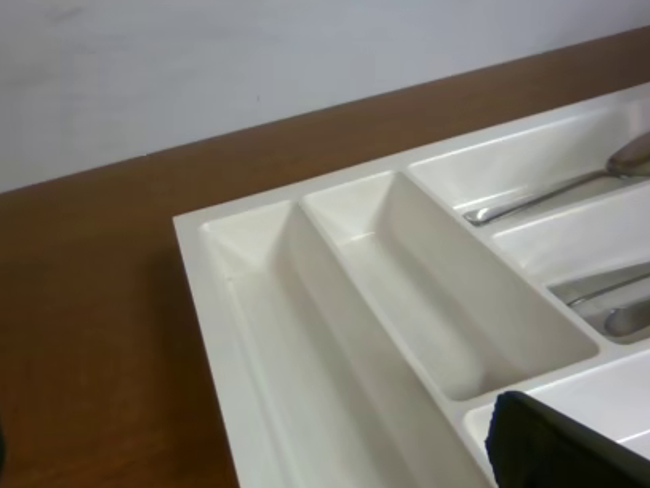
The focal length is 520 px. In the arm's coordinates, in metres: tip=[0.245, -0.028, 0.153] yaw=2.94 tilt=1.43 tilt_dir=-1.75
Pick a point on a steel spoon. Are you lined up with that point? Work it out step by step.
Steel spoon: at (634, 317)
Where the gripper would land if it went straight down: below the image
Error right in the image ≈ 0.196 m
Error up in the image ≈ 0.159 m
Image right, in the arm's axes = (cos(yaw), sin(yaw)) = (cos(2.94), sin(2.94)) = (-0.980, 0.200)
Image up, in the arm's axes = (-sin(yaw), cos(yaw)) = (-0.200, -0.980)
Move = error right * image right + error up * image up = 0.196 * (-0.980, 0.200) + 0.159 * (-0.200, -0.980) = (-0.224, -0.117) m
Goal = tip + move = (0.245, -0.028) + (-0.224, -0.117) = (0.021, -0.145) m
Distance to move = sqrt((-0.224)^2 + (-0.117)^2) = 0.253 m
Lined up (within 0.02 m)? 0.253 >= 0.02, so no
